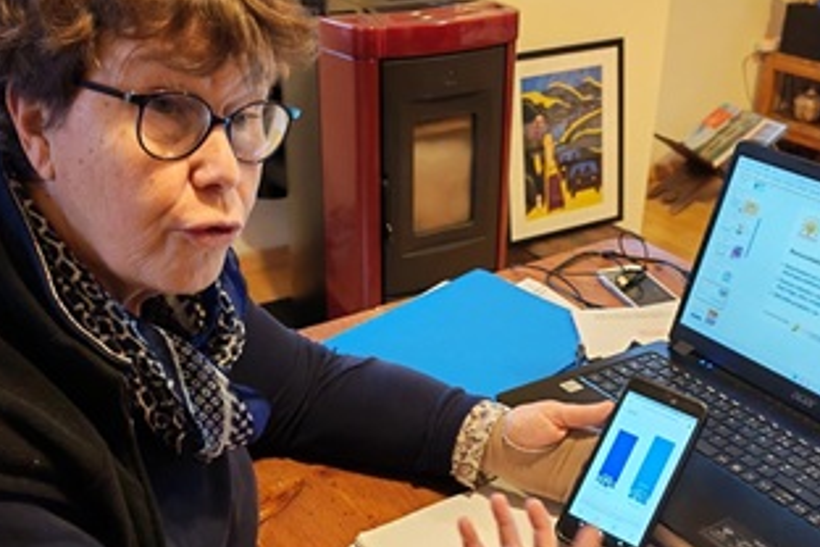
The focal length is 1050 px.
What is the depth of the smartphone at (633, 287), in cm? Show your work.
Edge pixels: (597, 273), (678, 298)
Real size across the line of sight ≈ 11.1 cm
Size in the image = √((678 − 597)² + (298 − 273)²) = 85 px
Depth = focal length × real size ÷ size in the image = 1050 × 11.1 ÷ 85 = 137.1 cm
